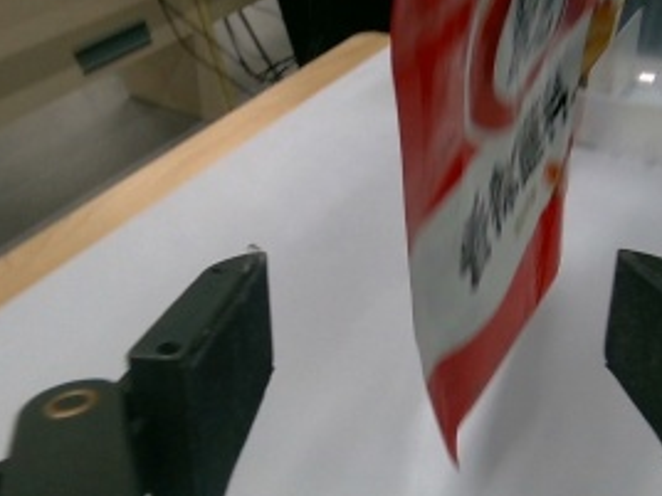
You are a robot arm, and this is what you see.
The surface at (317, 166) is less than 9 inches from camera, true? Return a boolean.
False
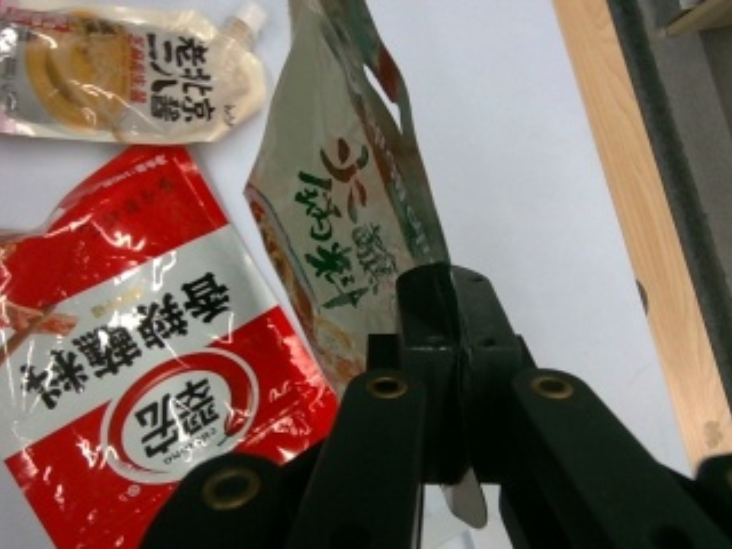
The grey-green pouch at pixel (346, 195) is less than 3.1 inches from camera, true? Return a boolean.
False
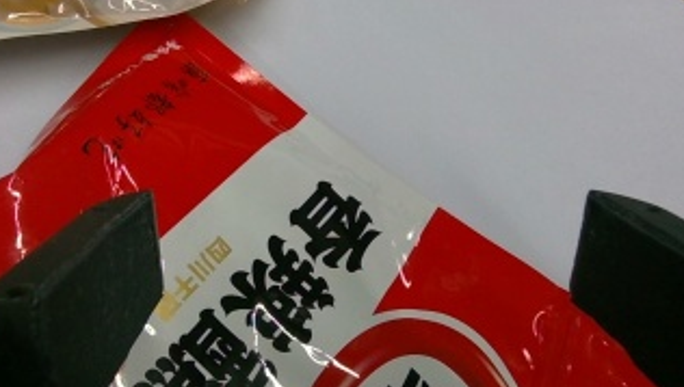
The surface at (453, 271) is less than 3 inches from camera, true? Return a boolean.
False
